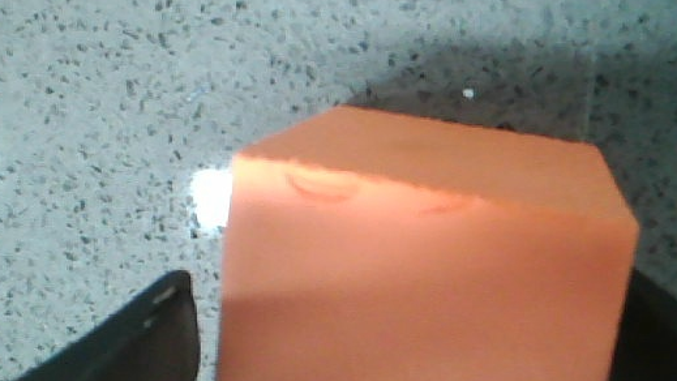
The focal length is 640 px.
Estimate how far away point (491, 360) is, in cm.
9.3
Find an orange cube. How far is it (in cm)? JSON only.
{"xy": [427, 272], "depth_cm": 9.3}
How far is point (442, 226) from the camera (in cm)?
9.2
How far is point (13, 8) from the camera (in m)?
0.166
